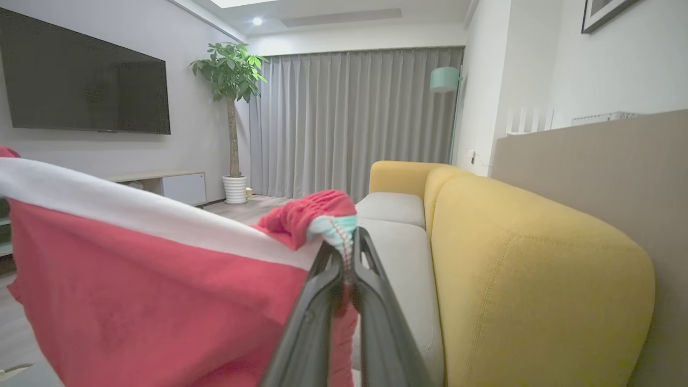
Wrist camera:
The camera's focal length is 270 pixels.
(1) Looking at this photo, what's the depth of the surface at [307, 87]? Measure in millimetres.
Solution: 3829 millimetres
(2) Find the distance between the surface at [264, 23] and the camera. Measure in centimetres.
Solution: 351.5 centimetres
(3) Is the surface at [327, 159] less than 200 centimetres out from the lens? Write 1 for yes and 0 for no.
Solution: 0
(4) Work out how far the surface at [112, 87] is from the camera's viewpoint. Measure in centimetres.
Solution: 215.7 centimetres
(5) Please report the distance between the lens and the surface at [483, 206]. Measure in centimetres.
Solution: 69.6 centimetres
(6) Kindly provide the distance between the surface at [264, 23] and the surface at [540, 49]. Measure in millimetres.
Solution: 3435 millimetres
